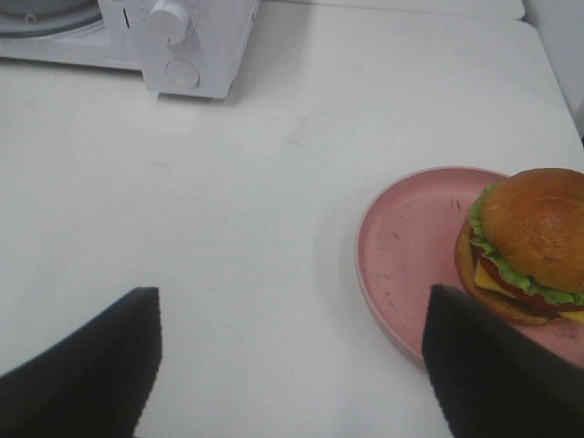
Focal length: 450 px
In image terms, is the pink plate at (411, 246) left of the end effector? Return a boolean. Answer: false
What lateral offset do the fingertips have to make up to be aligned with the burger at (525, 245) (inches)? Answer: right: 6.2in
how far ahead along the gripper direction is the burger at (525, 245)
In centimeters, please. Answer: 16.8cm
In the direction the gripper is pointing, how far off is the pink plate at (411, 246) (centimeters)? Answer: 26.4cm
